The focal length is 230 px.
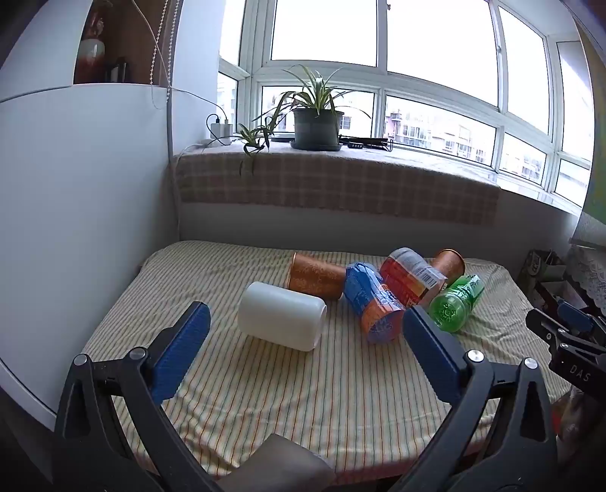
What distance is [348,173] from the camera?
0.53 metres

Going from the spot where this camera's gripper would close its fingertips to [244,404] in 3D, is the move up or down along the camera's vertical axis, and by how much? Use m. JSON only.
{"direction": "down", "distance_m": 0.145}

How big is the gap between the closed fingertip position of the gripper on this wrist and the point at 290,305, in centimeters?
13.9

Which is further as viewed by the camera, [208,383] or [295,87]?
[295,87]

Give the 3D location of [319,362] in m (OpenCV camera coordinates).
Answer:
(0.019, 0.152, 0.264)

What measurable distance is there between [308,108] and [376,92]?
768 millimetres

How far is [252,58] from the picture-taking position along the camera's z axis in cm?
94.5

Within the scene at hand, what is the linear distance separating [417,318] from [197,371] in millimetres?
264

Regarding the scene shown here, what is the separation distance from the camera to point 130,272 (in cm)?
42.1

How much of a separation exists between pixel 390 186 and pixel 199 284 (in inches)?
18.57

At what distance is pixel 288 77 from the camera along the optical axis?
3.336 ft

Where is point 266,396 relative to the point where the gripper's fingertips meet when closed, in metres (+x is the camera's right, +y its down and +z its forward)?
(-0.042, 0.139, 0.086)

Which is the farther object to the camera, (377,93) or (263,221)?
(377,93)

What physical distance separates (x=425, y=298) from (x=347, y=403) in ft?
0.60

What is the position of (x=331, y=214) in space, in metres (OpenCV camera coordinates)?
(0.069, -0.066, 0.573)

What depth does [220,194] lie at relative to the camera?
56.8 centimetres

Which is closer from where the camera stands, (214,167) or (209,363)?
(209,363)

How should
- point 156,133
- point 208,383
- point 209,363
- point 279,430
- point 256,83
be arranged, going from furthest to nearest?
point 256,83, point 156,133, point 209,363, point 208,383, point 279,430

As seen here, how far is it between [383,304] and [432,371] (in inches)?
8.60

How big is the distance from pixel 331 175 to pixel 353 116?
0.84 meters

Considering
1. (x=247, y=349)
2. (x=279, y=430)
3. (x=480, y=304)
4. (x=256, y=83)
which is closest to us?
(x=279, y=430)

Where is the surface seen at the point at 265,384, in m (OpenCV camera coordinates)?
(-0.044, 0.166, 0.230)

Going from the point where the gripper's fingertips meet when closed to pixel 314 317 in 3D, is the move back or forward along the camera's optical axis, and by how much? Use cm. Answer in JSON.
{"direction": "forward", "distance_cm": 12.3}

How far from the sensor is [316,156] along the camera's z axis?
51.7cm

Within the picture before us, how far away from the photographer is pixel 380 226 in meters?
0.58

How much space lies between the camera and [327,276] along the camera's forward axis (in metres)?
0.34

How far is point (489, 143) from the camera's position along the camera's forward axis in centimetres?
108.8
